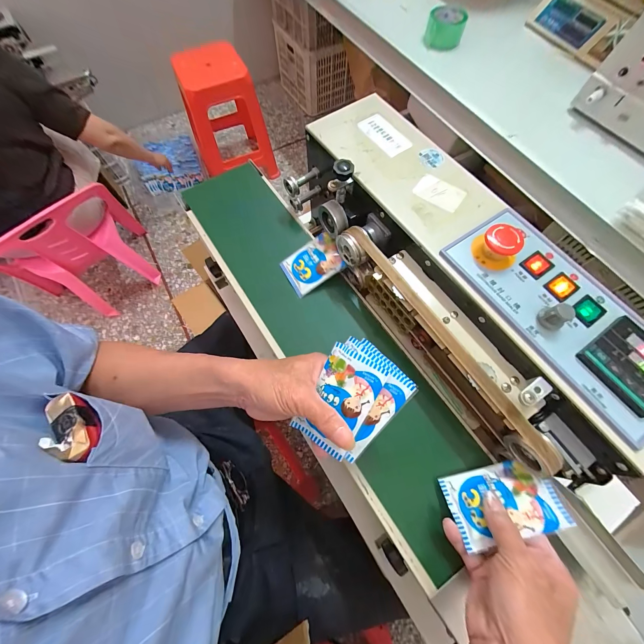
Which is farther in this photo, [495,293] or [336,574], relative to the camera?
[336,574]

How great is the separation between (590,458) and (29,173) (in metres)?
1.449

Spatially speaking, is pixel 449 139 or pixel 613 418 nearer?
pixel 613 418

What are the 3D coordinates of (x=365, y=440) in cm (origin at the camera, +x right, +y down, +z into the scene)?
(4.5, 12.1, 29.0)

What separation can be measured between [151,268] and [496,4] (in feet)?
5.723

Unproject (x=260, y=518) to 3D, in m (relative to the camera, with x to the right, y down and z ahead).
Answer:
(-0.095, 0.304, 0.437)

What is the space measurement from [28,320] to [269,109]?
2.242 meters

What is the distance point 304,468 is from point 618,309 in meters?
1.054

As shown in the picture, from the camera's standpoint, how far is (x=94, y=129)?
1029 mm

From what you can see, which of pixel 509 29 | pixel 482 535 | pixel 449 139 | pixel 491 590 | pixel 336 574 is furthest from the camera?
pixel 449 139

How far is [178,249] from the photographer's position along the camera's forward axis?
147.8 centimetres

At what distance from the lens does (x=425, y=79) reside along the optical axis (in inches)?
42.03

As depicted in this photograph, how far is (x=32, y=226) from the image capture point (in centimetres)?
78.3

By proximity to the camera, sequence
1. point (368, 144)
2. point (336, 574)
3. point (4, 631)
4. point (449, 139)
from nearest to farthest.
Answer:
point (4, 631) < point (368, 144) < point (336, 574) < point (449, 139)

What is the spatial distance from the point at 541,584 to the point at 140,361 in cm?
42.1

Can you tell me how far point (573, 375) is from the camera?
0.904ft

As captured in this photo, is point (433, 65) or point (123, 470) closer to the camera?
point (123, 470)

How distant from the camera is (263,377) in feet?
0.910

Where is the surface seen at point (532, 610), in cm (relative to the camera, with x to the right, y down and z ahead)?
(15.6, 21.3, 20.9)

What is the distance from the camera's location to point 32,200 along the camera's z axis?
0.925 m

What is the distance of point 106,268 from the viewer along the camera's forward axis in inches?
56.48

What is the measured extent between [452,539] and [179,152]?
198.7 centimetres

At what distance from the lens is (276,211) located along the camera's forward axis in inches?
26.36
